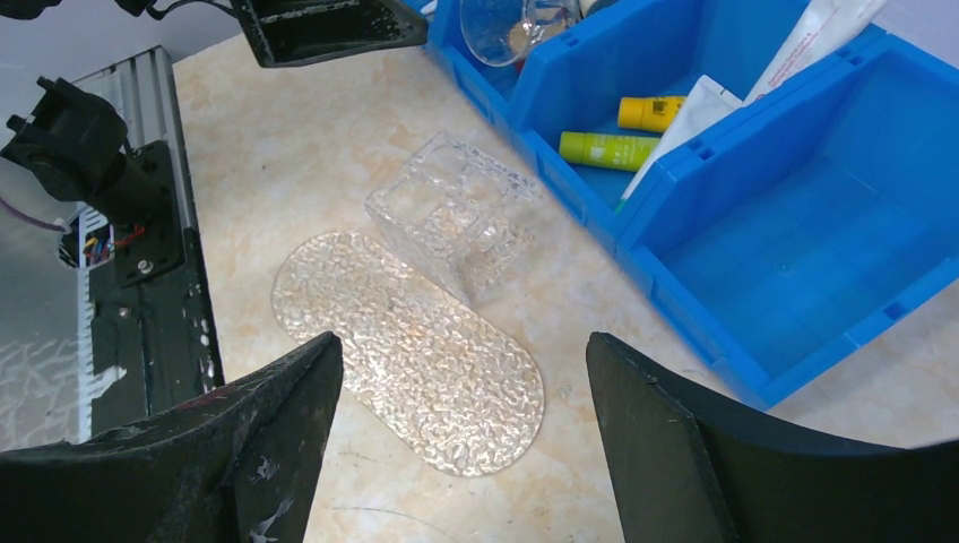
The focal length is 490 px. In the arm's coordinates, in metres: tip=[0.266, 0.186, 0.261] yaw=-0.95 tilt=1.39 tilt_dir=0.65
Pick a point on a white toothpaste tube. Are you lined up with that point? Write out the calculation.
White toothpaste tube: pixel (834, 33)
Spot straight below the gripper: (519, 465)
Gap right in the image ≈ 0.253 m
Gap up in the image ≈ 0.275 m
Image right, in the arm's axes = (cos(yaw), sin(yaw)) = (cos(-0.95), sin(-0.95)) = (0.582, -0.813)
Image up, in the arm's axes = (-sin(yaw), cos(yaw)) = (0.813, 0.582)
Move = gap right × image right + gap up × image up = 0.253 × (0.582, -0.813) + 0.275 × (0.813, 0.582) = (0.371, -0.046) m
Goal = tip + move = (0.266, 0.186) + (0.371, -0.046) = (0.637, 0.140) m
Length of the move = √(0.371² + (-0.046)²) = 0.374 m
Lined up (within 0.02 m)? 0.374 ≥ 0.02, so no
